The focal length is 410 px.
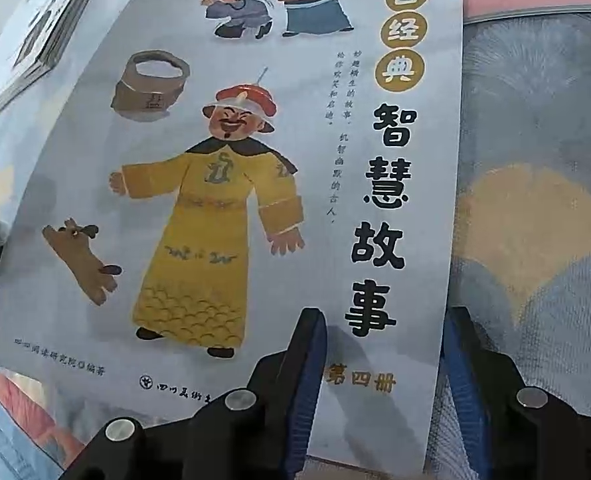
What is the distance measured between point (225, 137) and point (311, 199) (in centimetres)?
4.9

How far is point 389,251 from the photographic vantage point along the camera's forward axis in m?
0.119

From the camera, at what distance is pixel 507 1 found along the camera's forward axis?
4.47 inches

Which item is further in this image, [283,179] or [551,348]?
[283,179]

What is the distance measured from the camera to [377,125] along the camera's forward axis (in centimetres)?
13.1

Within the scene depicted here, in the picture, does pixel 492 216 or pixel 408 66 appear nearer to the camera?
pixel 492 216

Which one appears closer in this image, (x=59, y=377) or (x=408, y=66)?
(x=408, y=66)

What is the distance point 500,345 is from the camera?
97 millimetres

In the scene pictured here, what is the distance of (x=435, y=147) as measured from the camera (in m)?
0.119

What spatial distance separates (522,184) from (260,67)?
11.6cm

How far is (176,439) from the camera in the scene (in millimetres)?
75

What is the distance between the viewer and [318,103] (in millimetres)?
144

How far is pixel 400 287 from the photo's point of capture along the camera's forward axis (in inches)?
4.52

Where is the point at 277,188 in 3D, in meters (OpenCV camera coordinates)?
(-0.006, -0.017, 0.141)

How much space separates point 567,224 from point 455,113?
0.050 m

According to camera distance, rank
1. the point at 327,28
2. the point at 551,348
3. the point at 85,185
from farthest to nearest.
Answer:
1. the point at 85,185
2. the point at 327,28
3. the point at 551,348

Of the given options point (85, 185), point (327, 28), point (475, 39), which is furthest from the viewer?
point (85, 185)

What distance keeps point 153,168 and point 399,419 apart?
0.142 metres

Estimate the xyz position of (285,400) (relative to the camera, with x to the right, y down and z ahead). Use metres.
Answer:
(-0.003, 0.033, 0.082)

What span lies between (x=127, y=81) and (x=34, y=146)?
0.114 m

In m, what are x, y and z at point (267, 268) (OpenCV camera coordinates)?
(-0.009, 0.009, 0.136)

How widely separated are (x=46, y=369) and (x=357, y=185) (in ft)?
0.605

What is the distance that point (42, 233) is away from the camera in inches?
8.55
